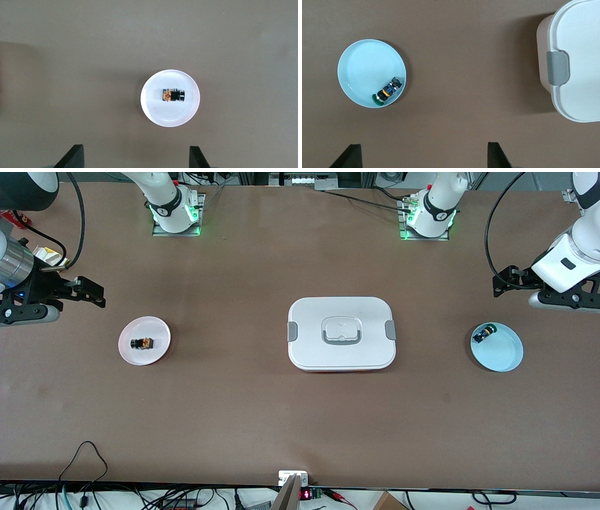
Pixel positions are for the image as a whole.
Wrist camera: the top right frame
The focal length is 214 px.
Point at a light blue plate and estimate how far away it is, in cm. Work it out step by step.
Pixel: (367, 63)
Edge pixels: (346, 48), (397, 98)
Apparent size = √((397 - 346)² + (98 - 48)²) = 71 px
Real size ≈ 18.7 cm
Depth = focal length · real size / apparent size = 214 · 18.7 / 71 = 56.4 cm
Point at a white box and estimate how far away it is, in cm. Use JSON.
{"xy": [583, 63], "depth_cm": 38.9}
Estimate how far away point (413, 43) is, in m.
0.556
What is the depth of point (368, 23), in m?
0.554
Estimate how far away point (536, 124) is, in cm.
57.1
